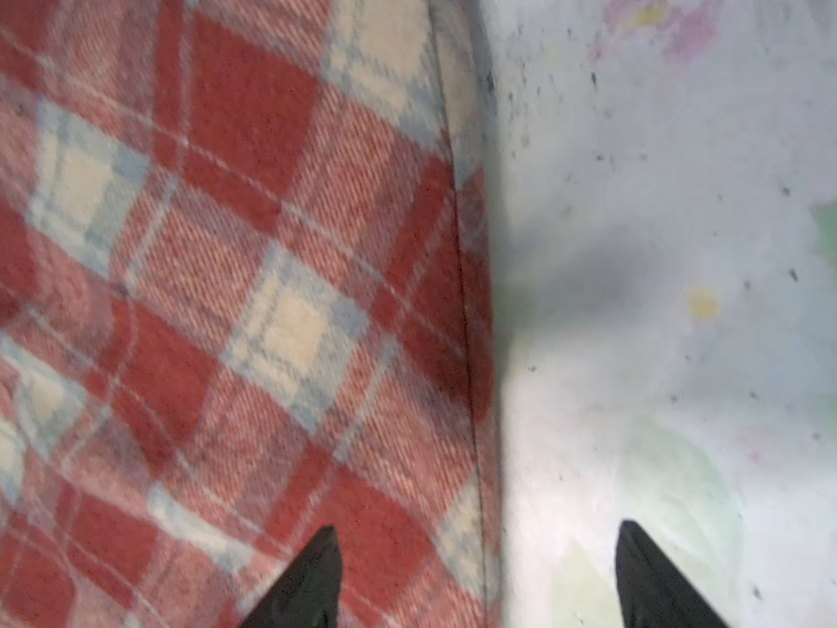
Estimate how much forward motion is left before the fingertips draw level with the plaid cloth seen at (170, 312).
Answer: About 7.0 centimeters along the axis.
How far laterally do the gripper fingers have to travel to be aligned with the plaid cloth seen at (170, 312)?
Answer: For the plaid cloth seen at (170, 312): 10.1 centimeters to the left.
